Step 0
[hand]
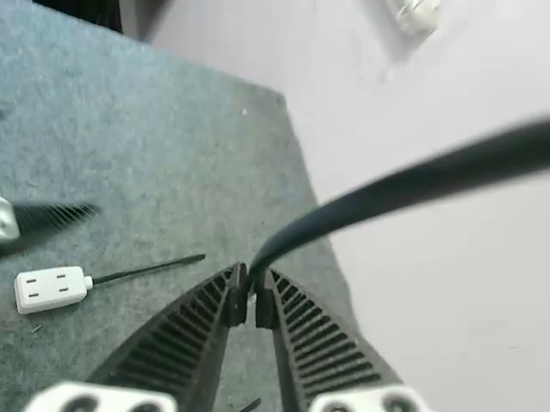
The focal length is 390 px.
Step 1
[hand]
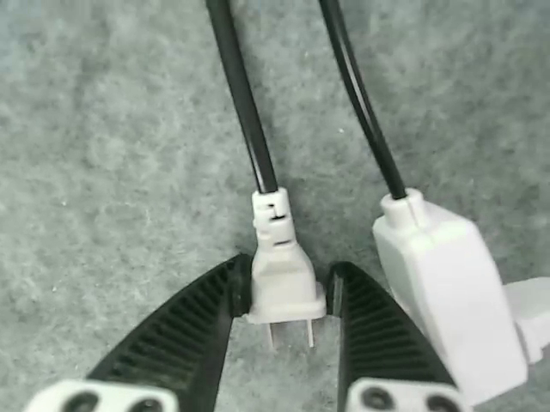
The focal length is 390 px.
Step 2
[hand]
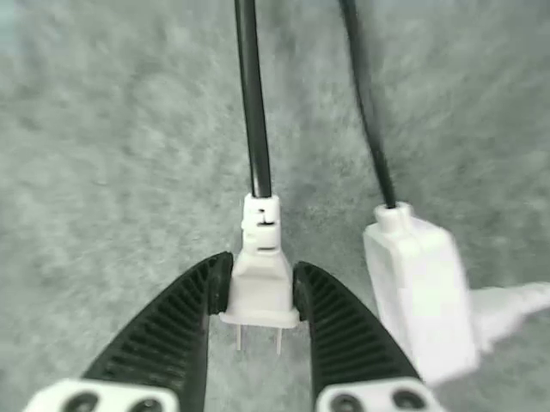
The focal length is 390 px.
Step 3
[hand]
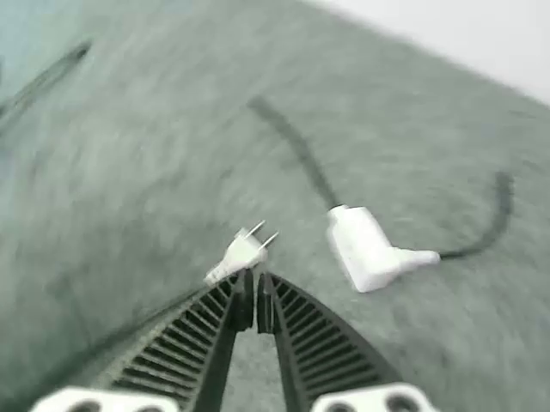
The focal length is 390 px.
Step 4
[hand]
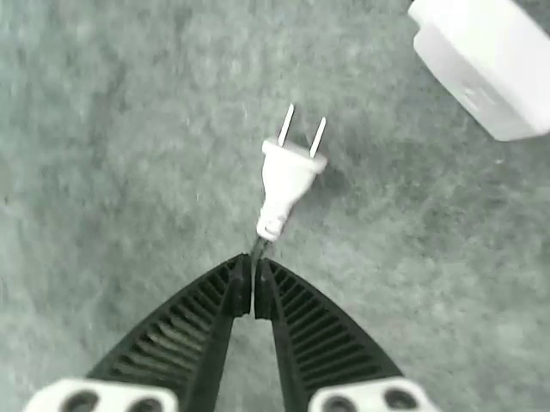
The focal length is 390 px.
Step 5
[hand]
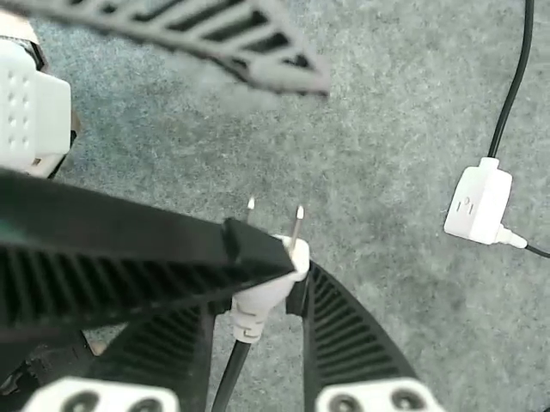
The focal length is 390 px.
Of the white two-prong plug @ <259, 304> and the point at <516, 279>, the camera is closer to the white two-prong plug @ <259, 304>.
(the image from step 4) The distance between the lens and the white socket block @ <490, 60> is 4.5 inches.
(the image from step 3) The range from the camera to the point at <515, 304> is 10.0 inches.
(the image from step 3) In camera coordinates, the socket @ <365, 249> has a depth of 9.1 inches.
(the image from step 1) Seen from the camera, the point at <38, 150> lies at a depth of 4.4 inches.
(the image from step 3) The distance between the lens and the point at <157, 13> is 14.7 inches.
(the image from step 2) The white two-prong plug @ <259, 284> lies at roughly 4.6 inches from the camera.
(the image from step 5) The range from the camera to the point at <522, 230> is 11.4 inches.
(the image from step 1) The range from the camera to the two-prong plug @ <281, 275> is 4.4 inches.
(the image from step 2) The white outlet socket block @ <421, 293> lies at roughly 4.5 inches from the camera.
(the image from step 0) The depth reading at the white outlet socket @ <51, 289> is 12.6 inches.
